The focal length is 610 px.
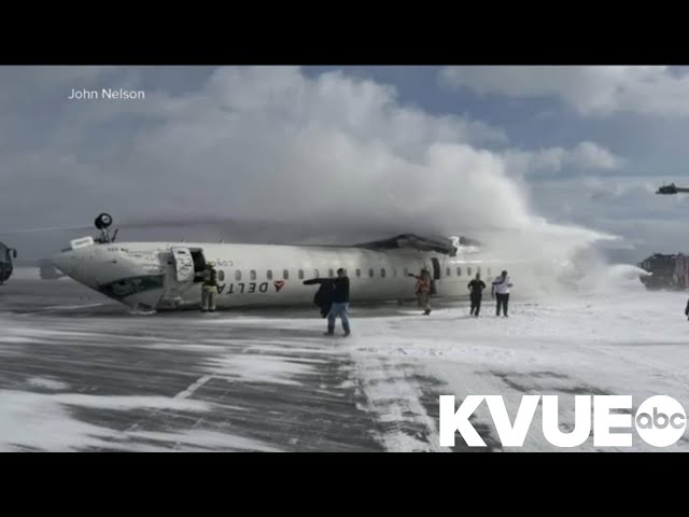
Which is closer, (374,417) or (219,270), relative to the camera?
(374,417)

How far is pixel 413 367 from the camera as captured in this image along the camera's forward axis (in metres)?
11.1

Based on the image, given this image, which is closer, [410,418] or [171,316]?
[410,418]

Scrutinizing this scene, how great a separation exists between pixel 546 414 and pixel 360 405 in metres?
2.42

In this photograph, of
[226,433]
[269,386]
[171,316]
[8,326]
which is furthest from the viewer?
[171,316]

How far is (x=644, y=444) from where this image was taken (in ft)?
22.0

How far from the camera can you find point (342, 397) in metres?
8.80

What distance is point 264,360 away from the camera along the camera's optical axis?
11875 mm

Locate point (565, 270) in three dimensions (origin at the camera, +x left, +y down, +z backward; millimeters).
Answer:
(-11075, 620, -30781)

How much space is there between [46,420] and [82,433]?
0.83 meters

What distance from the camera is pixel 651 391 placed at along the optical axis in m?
9.09

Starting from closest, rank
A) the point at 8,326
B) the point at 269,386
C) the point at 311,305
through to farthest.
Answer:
the point at 269,386
the point at 8,326
the point at 311,305

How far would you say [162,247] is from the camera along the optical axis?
2189 centimetres

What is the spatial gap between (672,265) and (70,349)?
123ft

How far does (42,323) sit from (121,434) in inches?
519

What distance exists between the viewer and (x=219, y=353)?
12.6 m

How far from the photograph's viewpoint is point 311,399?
8734mm

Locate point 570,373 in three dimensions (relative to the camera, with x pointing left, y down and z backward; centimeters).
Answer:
(-387, 197, -1056)

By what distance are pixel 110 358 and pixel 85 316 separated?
983 cm

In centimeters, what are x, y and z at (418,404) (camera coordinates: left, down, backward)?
(-101, 199, -839)

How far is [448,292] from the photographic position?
27984 millimetres

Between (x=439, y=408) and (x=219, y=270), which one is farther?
(x=219, y=270)

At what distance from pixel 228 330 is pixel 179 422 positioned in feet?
30.9
